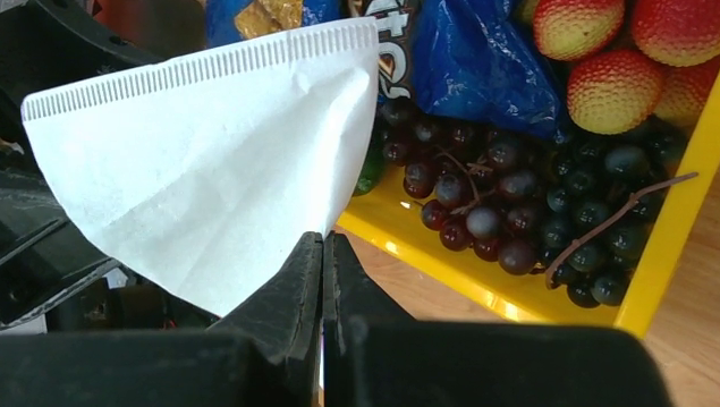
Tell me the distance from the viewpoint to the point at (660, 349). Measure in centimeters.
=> 26.8 centimeters
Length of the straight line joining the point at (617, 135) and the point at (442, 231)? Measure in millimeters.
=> 107 millimeters
